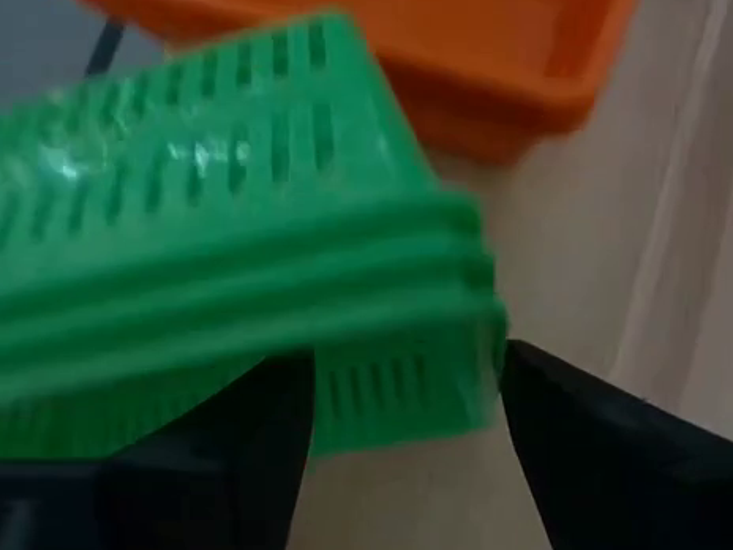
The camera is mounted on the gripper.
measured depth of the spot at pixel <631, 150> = 30.8 cm
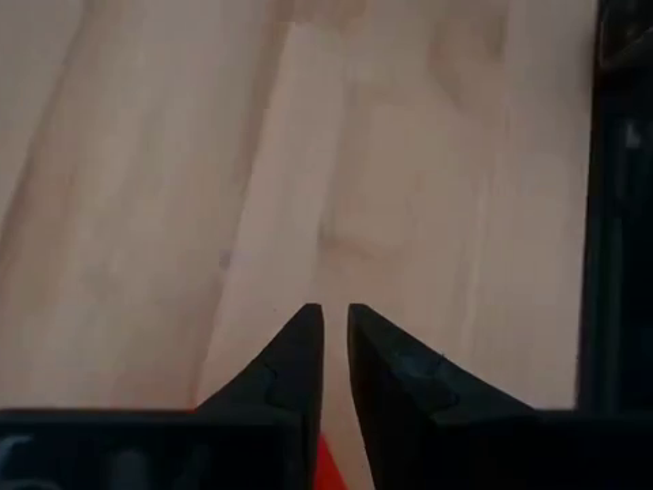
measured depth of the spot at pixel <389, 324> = 9.1 cm
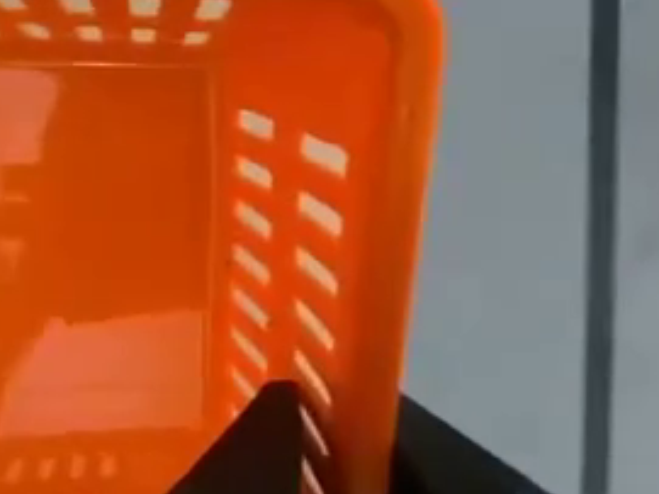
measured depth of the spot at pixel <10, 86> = 14.8 cm
